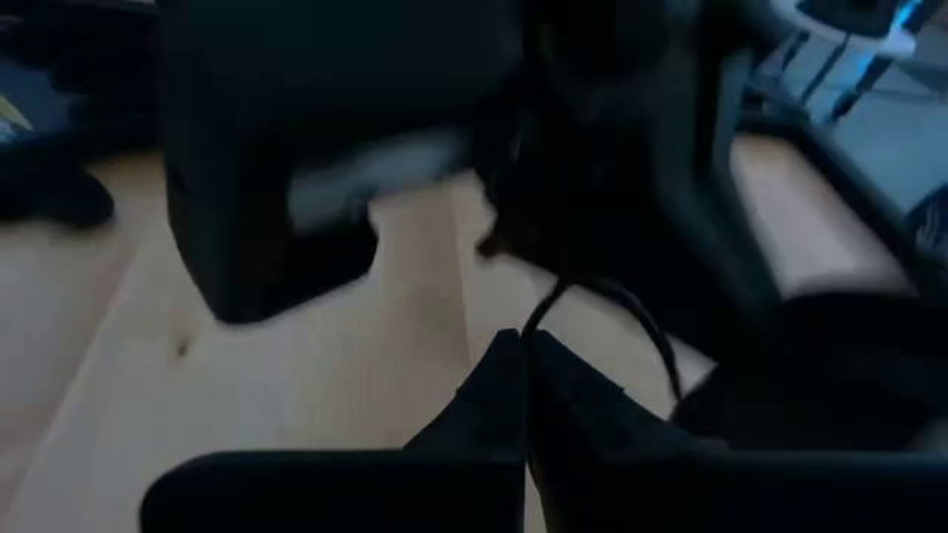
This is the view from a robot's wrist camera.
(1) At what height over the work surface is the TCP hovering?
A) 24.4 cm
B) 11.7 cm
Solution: B) 11.7 cm
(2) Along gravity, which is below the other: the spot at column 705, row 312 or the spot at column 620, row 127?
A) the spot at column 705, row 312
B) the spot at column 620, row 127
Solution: A) the spot at column 705, row 312
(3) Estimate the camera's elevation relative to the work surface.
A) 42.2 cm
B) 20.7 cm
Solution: B) 20.7 cm
